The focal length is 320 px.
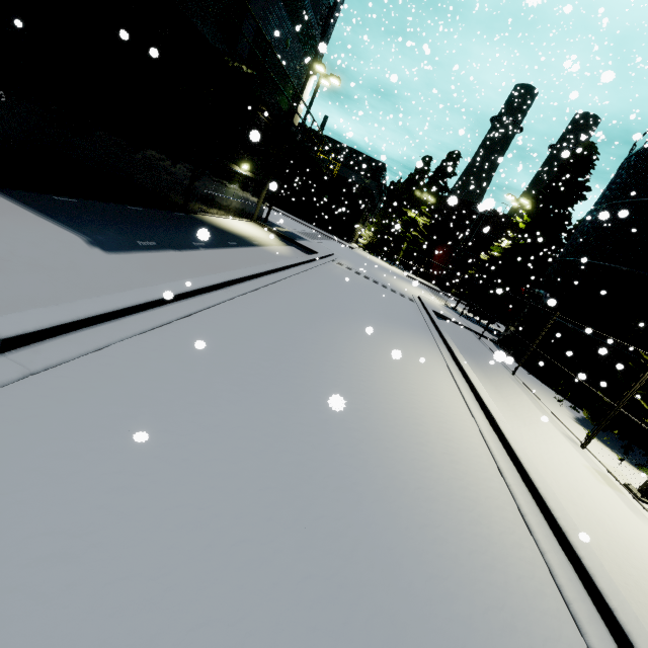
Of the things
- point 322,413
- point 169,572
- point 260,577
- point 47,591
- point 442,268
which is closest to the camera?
point 47,591

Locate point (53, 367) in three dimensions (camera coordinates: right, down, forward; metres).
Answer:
(-3.02, 0.48, 3.61)

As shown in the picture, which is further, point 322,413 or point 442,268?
point 442,268

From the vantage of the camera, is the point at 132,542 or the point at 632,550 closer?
the point at 132,542

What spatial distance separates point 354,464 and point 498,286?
2354 centimetres

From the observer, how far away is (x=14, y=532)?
2229mm

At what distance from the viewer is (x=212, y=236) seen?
12484mm

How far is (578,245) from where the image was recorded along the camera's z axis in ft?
57.3

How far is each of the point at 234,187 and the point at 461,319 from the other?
56.5 feet

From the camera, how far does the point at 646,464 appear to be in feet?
35.3

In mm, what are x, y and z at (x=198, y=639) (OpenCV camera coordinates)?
(-828, 2089, 2146)

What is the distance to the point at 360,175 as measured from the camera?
4250 centimetres

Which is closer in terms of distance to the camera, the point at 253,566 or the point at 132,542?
the point at 132,542

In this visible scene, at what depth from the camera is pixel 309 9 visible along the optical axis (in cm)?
1609

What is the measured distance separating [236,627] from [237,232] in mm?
15331

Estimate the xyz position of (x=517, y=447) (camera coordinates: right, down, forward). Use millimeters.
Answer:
(4011, 2545, 6703)

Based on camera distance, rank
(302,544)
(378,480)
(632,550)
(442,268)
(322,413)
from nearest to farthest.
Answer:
(302,544)
(378,480)
(322,413)
(632,550)
(442,268)

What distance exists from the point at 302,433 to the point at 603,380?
15090 mm

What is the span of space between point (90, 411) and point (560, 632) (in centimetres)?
547

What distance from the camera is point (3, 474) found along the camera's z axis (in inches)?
98.5

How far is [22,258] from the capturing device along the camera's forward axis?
215 inches

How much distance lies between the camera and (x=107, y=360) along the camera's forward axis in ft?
13.4

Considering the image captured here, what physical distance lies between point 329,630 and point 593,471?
8686mm
